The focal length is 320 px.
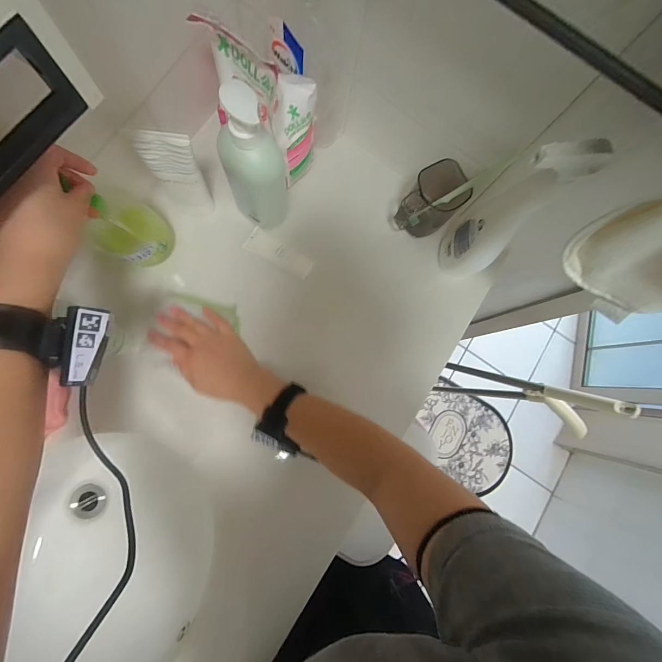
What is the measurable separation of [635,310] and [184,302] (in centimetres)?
56.5

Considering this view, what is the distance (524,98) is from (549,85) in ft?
0.103

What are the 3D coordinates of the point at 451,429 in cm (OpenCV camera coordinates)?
(51.1, 42.1, 137.8)

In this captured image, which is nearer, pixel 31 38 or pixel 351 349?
pixel 31 38

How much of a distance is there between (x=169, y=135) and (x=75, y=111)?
138 millimetres

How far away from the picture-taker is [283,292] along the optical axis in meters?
0.529

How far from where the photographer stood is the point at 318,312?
53.4 cm

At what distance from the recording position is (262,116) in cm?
42.7

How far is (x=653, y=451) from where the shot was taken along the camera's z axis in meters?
1.214

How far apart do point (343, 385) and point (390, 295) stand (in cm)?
16.9

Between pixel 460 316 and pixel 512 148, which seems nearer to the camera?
pixel 512 148

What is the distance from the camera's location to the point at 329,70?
18.28 inches

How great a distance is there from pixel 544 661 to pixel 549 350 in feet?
5.515

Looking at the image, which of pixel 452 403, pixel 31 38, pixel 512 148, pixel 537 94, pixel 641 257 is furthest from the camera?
pixel 452 403

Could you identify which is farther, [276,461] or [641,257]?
[276,461]

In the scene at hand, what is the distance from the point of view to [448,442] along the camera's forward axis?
53.81 inches

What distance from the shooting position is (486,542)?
23.0 cm

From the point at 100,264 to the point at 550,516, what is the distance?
5.817 ft

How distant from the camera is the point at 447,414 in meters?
1.384

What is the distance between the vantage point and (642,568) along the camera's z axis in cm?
108.0

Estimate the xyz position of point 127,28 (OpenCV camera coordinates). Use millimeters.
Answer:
(-223, -331, 354)

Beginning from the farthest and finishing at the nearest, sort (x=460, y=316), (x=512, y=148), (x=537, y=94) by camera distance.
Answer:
(x=460, y=316) → (x=512, y=148) → (x=537, y=94)

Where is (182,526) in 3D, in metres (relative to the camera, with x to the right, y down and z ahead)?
(-0.282, 0.372, 0.615)
